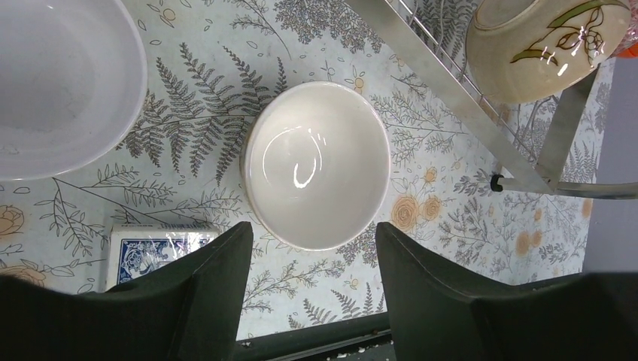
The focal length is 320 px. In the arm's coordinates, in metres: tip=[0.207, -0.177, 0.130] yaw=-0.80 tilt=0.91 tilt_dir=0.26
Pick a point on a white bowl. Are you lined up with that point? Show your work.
White bowl: pixel (315, 167)
Going straight down, the gripper lands at: (235, 193)
Offset right in the picture ~ 0.071 m
Offset up in the picture ~ 0.019 m
Picture right, in the arm's axes = (cos(yaw), sin(yaw)) = (cos(-0.80), sin(-0.80)) = (0.697, -0.717)
Picture up, in the arm's axes = (-sin(yaw), cos(yaw)) = (0.717, 0.697)
Move = offset right * picture right + offset up * picture up = 0.071 * (0.697, -0.717) + 0.019 * (0.717, 0.697) = (0.063, -0.038) m
Goal = tip + move = (0.207, -0.177) + (0.063, -0.038) = (0.270, -0.215) m
Length of the move = sqrt(0.063**2 + (-0.038)**2) = 0.074 m
Lined up (within 0.02 m)? 0.074 >= 0.02, so no
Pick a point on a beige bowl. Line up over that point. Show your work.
Beige bowl: pixel (541, 41)
Going straight down, the gripper lands at: (235, 193)
Offset right in the picture ~ 0.194 m
Offset up in the picture ~ 0.114 m
Picture right, in the arm's axes = (cos(yaw), sin(yaw)) = (cos(-0.80), sin(-0.80)) = (0.697, -0.717)
Picture up, in the arm's axes = (-sin(yaw), cos(yaw)) = (0.717, 0.697)
Move = offset right * picture right + offset up * picture up = 0.194 * (0.697, -0.717) + 0.114 * (0.717, 0.697) = (0.217, -0.060) m
Goal = tip + move = (0.207, -0.177) + (0.217, -0.060) = (0.424, -0.237) m
Length of the move = sqrt(0.217**2 + (-0.060)**2) = 0.225 m
Lined up before the move (within 0.02 m)? 0.225 >= 0.02, so no
